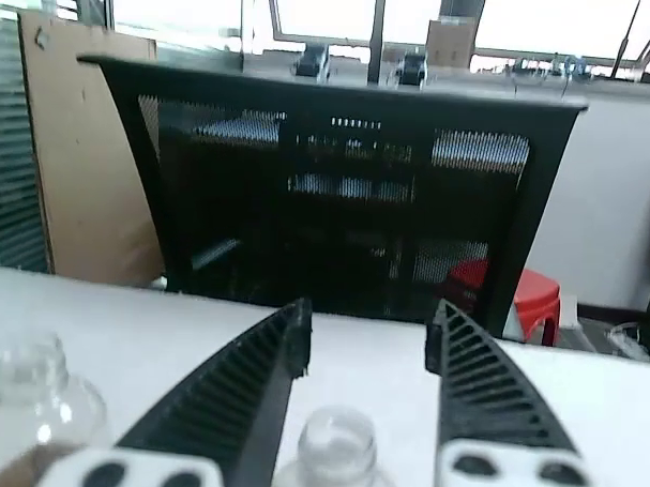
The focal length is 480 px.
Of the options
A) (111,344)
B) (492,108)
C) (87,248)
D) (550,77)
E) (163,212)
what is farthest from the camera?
(550,77)

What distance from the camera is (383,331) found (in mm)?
392

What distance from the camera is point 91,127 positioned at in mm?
969

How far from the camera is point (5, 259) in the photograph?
38.82 inches

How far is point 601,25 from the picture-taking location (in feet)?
5.382

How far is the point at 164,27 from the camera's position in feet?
5.093

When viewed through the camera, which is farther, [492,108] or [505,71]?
[505,71]

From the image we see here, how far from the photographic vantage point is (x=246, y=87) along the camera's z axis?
464 millimetres

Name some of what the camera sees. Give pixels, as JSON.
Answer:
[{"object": "black mesh panel", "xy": [341, 196]}]

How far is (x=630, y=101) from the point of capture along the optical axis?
165.3 centimetres

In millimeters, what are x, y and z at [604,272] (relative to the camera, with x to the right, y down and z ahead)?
(1050, 109, 1839)

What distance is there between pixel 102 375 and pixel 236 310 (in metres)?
0.112

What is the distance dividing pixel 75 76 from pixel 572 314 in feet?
5.832

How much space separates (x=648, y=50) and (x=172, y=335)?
6.193 feet

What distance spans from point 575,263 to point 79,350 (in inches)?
74.33

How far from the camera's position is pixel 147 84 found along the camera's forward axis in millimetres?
483

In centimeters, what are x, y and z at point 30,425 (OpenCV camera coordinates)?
(-8.2, 5.1, 13.6)

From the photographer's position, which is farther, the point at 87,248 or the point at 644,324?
the point at 644,324
